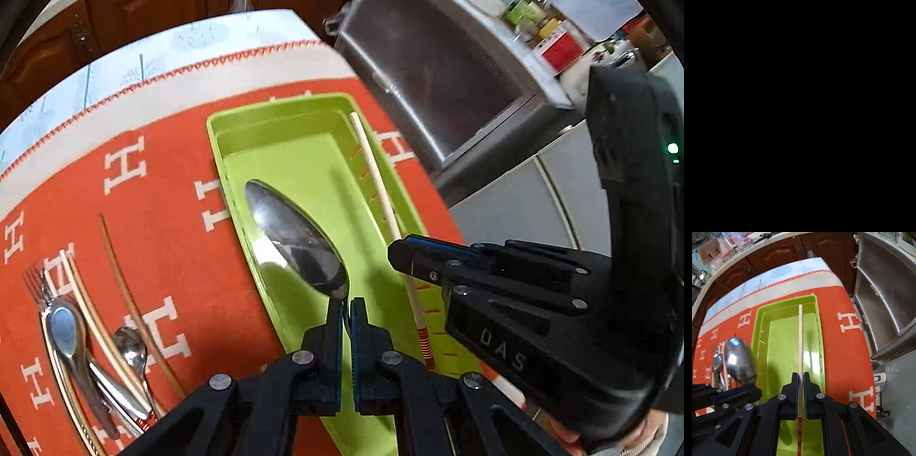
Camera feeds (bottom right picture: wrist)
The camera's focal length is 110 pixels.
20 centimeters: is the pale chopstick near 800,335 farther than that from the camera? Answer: Nope.
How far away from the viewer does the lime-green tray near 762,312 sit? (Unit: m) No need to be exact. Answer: 0.20 meters.
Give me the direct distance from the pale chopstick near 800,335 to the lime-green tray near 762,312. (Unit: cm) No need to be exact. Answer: 12 centimeters.
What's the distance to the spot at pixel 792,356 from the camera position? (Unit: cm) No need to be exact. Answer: 19 centimeters.
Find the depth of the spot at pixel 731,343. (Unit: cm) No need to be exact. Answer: 12 centimeters.
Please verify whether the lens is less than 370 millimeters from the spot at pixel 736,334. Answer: Yep.
